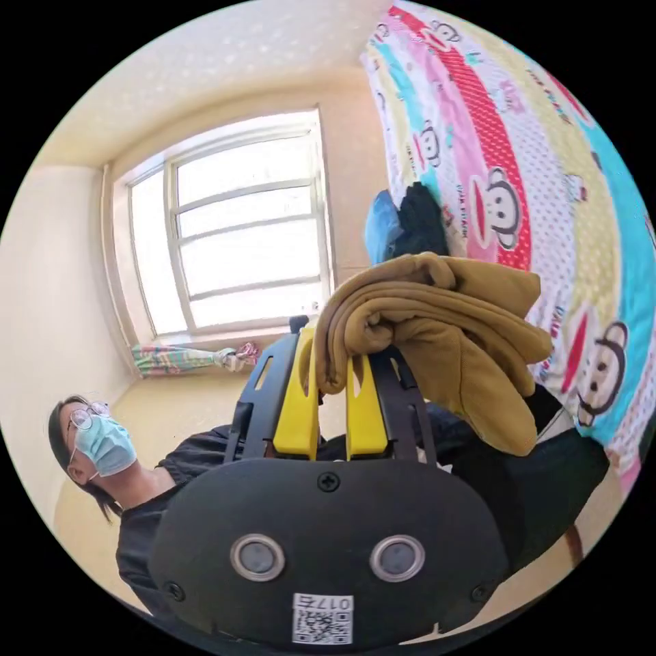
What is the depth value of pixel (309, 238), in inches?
49.3 in.
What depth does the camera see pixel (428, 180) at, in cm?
45.0 cm.
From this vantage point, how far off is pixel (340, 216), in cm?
105.4 cm.
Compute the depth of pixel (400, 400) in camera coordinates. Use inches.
2.9 in.
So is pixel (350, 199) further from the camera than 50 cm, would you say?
Yes.
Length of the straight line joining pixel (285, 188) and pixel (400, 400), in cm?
150.1 cm.
